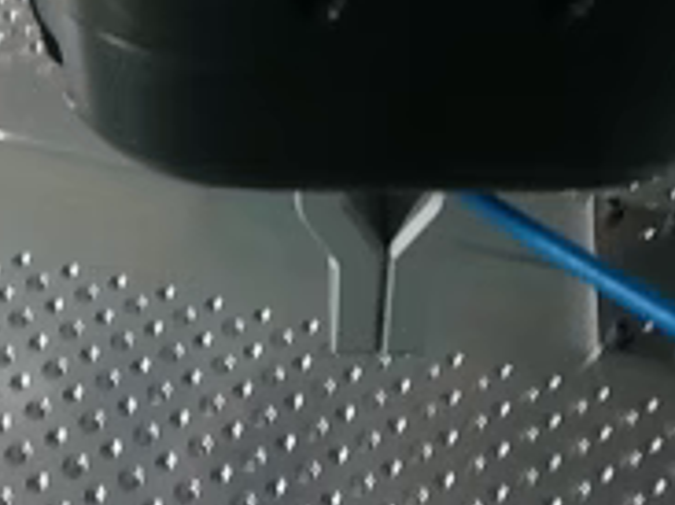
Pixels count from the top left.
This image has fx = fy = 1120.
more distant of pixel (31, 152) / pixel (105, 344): pixel (31, 152)
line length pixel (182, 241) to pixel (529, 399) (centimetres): 15.7
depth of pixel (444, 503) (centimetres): 40.3
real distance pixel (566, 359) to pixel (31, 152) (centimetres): 24.8
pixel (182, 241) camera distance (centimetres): 47.2
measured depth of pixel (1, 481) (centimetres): 37.6
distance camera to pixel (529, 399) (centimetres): 44.9
